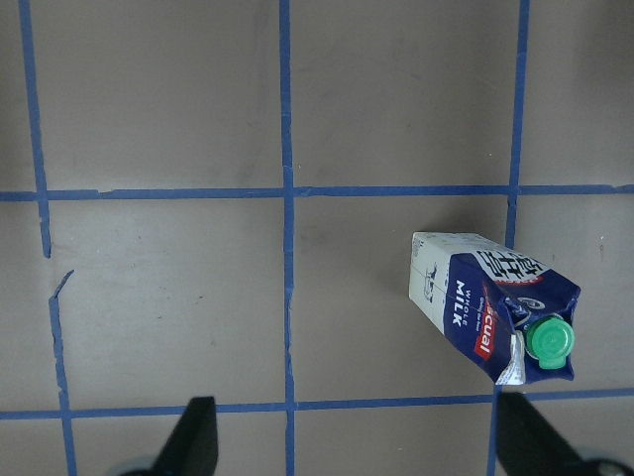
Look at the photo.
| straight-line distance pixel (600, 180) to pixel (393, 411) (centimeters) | 34.3 |
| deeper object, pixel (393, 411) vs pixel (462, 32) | pixel (393, 411) |
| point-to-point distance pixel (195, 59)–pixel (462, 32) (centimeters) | 26.6 |
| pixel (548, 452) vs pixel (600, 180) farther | pixel (600, 180) |
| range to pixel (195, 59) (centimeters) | 44.6 |
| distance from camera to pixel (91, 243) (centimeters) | 47.1 |
